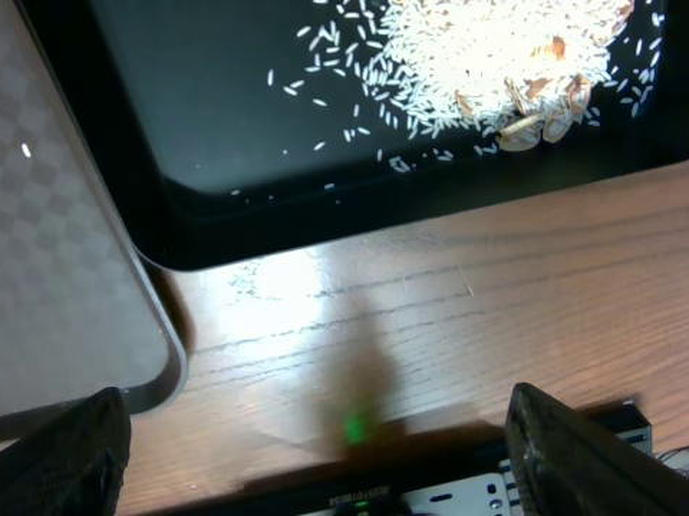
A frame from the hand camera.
How far are the fingers' ends from the black tray seen at <161, 63>? Answer in a sentence. The straight-line distance between the gripper tips and the black tray seen at <161, 63> is 188 millimetres.
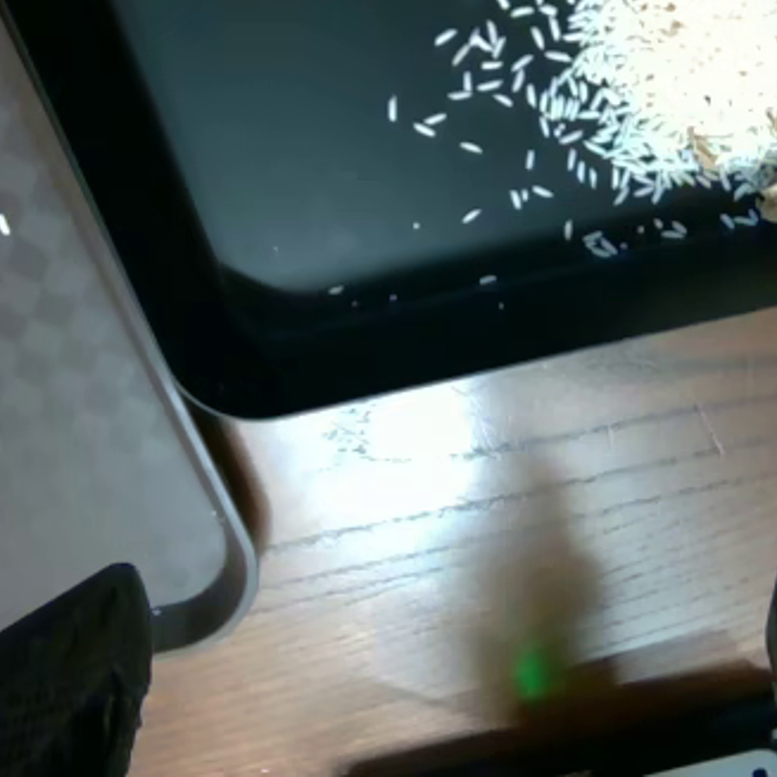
How far are the fingers' ends from the black tray seen at <248, 41>? Answer in a sentence. The straight-line distance between the gripper tips and the black tray seen at <248, 41> is 185 millimetres.
